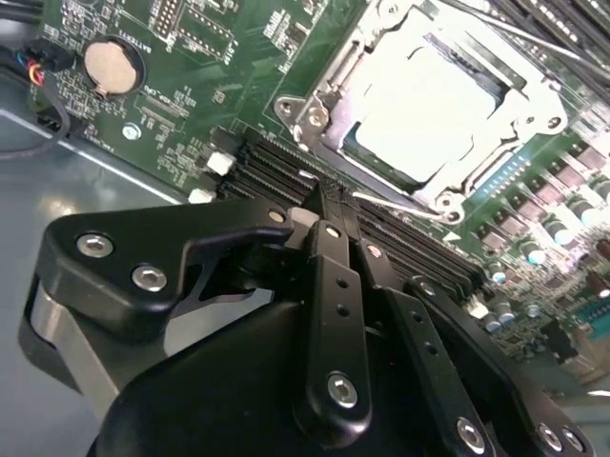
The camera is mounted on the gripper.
Q: distance from camera to the cpu cover at column 348, row 71? Roughly is fine. Answer in a sentence.
A: The cpu cover at column 348, row 71 lies at roughly 14cm from the camera.
Q: Which of pixel column 208, row 367 and pixel column 411, row 334 is at the greater distance from the camera? Answer in a sentence.
A: Of pixel column 208, row 367 and pixel column 411, row 334, the one sitting further away is pixel column 411, row 334.
Q: In this picture, how far from the camera is pixel column 605, row 129? Roughly is fine. Answer in a sentence.
A: From where the picture was taken, pixel column 605, row 129 is about 15cm away.
Q: Pixel column 342, row 201 further away than pixel column 96, row 271? (yes/no)
A: yes
Q: From this vantage point, how far off is pixel column 446, row 179? Roughly is fine. Answer in a sentence.
A: The distance from the camera to pixel column 446, row 179 is 16cm.
Q: Does pixel column 168, row 209 fall at a range of less than 5.1cm from the camera? (yes/no)
A: no
